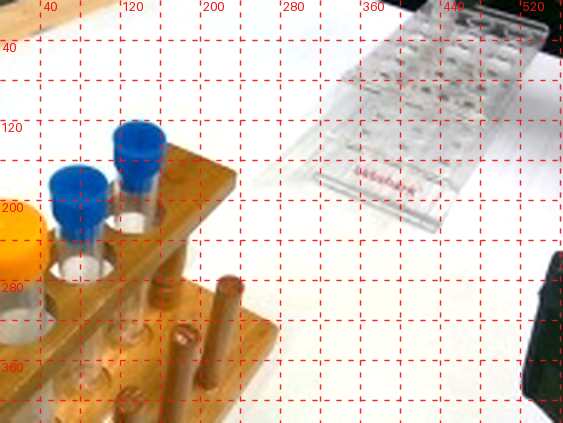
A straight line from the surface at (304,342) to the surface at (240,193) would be 4.5 inches long.
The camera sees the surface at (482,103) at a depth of 14.4 inches.
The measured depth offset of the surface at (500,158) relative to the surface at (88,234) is 11.4 inches.
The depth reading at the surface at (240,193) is 15.0 inches.
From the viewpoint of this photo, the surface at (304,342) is 11.9 inches away.
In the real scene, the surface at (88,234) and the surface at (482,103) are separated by 10.1 inches, point to point.
